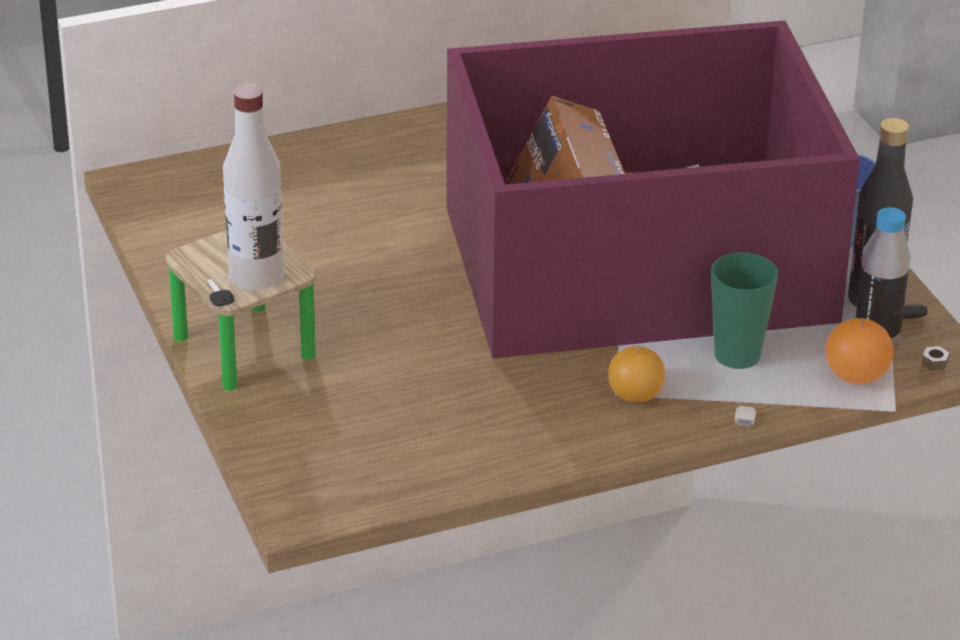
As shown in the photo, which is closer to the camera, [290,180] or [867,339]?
[867,339]

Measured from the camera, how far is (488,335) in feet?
9.810

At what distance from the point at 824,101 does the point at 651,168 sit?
0.289 metres

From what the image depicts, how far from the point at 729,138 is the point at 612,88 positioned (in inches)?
6.64

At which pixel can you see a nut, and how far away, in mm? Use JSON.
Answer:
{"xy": [935, 358], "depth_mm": 2968}

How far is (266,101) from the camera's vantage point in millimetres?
3313

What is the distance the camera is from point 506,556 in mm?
3894

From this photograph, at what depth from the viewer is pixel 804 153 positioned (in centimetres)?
307.5

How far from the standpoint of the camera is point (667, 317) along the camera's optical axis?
299.0 centimetres

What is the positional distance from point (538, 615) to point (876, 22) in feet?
4.771

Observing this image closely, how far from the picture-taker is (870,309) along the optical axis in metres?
2.971

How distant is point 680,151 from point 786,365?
0.360m

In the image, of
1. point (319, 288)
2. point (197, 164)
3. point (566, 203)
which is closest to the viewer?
point (566, 203)

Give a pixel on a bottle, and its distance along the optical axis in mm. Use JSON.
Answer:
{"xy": [253, 197], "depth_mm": 2822}

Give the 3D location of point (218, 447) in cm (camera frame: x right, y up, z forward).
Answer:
(-27.6, -13.5, 285.1)

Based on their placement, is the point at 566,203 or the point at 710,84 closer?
the point at 566,203

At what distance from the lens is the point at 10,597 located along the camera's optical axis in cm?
381.2

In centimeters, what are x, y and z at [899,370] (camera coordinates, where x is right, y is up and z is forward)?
(46.2, -5.6, 297.2)

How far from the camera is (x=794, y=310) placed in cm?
301.6
